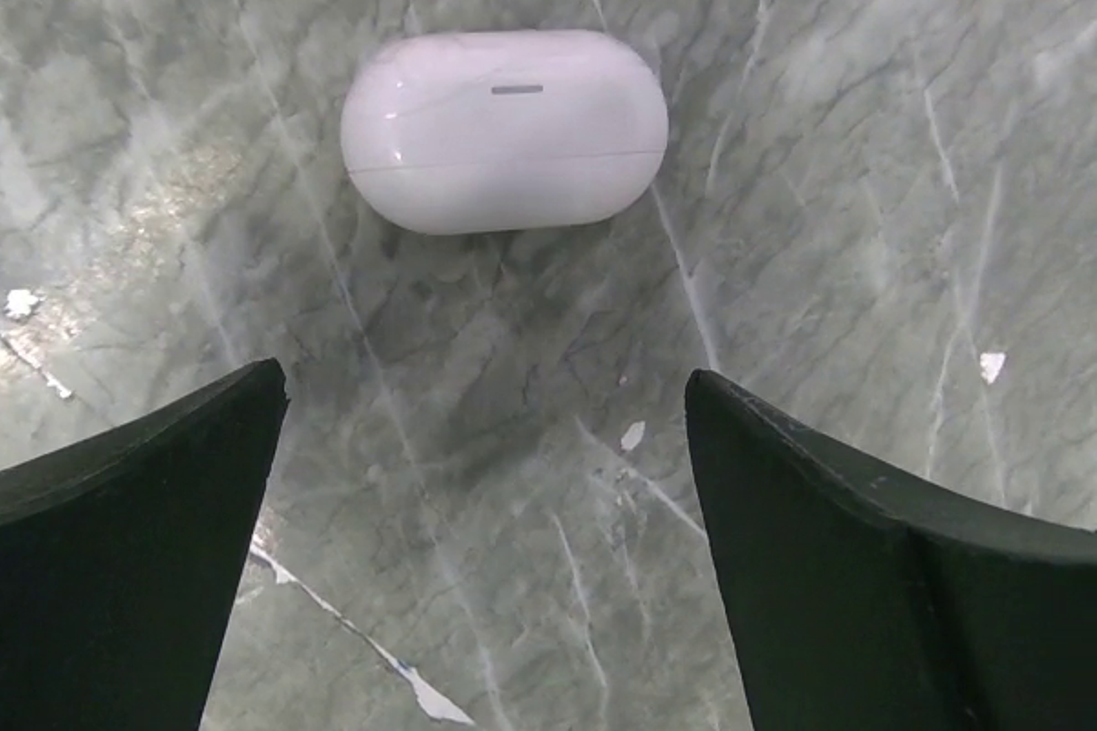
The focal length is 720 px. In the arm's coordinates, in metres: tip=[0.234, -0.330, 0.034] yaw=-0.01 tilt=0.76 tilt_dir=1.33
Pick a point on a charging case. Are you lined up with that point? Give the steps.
Charging case: at (505, 130)
Spot straight below the gripper: (468, 359)
Offset right in the image ≈ 0.003 m
Offset up in the image ≈ 0.051 m
Image right, in the arm's axes = (cos(yaw), sin(yaw)) = (cos(-0.01), sin(-0.01)) = (1.000, -0.010)
Image up, in the arm's axes = (-sin(yaw), cos(yaw)) = (0.010, 1.000)
Move = offset right * image right + offset up * image up = 0.003 * (1.000, -0.010) + 0.051 * (0.010, 1.000) = (0.004, 0.051) m
New position = tip + move = (0.234, -0.330) + (0.004, 0.051) = (0.238, -0.279) m
Length of the move = sqrt(0.004^2 + 0.051^2) = 0.051 m
Lined up (within 0.02 m)? 0.051 >= 0.02, so no
